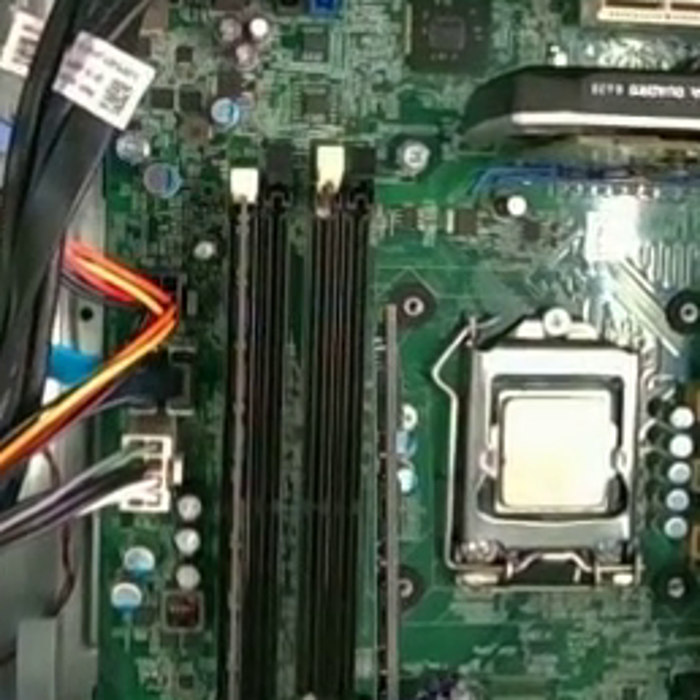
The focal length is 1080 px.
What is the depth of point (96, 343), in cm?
28.7
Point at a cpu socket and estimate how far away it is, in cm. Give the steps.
Position in the image: (546, 408)
Edges: (538, 318), (538, 584)
Size in the image = 584 - 318 = 266 px
Physical size ≈ 7.1 cm
Depth = focal length × physical size / size in the image = 1080 × 7.1 / 266 = 28.8 cm
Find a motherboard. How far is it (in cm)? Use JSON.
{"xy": [644, 562], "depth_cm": 29.0}
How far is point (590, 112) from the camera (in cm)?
21.3
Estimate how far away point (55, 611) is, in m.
0.290
